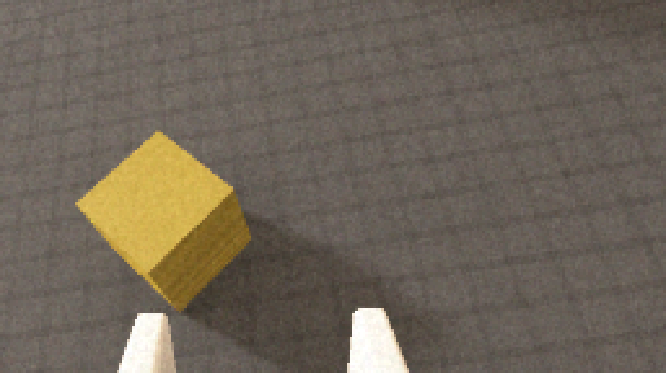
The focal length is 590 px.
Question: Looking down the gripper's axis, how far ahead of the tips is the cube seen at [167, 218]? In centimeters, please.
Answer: 4.7

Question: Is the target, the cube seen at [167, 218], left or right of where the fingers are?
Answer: left

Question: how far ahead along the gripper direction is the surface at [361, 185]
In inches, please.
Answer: 3.1

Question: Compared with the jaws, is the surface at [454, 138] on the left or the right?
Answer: right

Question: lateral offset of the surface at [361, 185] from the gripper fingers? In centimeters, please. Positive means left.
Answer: -3.5

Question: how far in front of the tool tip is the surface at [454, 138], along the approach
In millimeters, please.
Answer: 92

